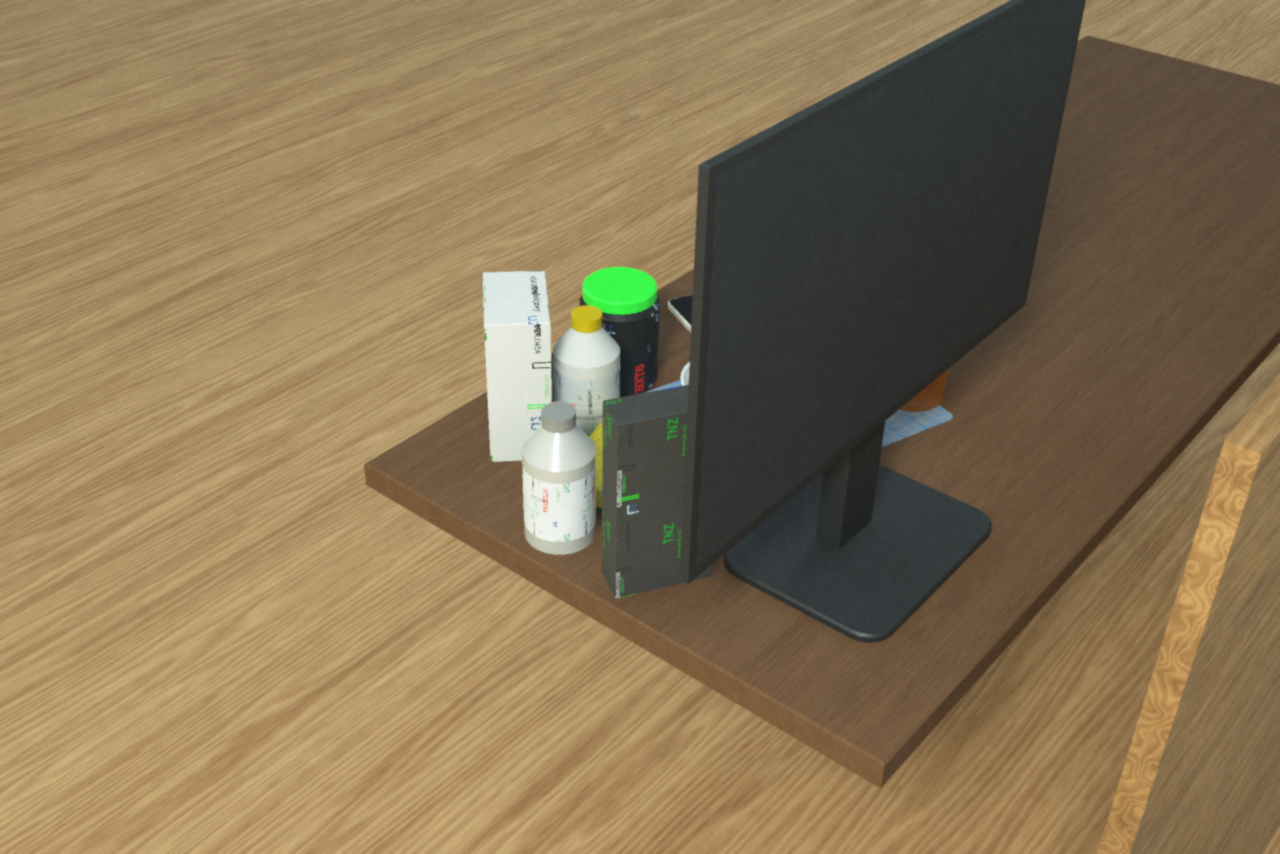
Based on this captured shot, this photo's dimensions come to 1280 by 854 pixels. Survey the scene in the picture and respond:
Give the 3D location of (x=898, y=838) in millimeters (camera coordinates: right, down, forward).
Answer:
(349, 555, 1958)

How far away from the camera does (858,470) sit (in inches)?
49.79

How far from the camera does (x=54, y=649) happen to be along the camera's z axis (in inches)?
87.44

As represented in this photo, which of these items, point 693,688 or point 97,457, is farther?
point 97,457

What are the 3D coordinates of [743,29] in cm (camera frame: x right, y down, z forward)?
(32.2, -123.6, 451.0)

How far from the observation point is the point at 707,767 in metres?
2.054

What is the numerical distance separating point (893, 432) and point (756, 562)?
267mm

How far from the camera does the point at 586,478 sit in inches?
49.92

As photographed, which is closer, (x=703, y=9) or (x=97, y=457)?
(x=97, y=457)

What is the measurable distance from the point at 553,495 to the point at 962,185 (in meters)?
0.432

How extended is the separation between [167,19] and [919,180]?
3.910 metres

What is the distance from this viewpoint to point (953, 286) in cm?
124.9

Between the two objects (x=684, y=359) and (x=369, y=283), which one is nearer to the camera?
(x=684, y=359)

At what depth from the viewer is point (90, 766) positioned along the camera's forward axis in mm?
2033

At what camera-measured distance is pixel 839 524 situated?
128.4cm

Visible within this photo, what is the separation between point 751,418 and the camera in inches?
41.12

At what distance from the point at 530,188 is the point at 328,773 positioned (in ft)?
6.158
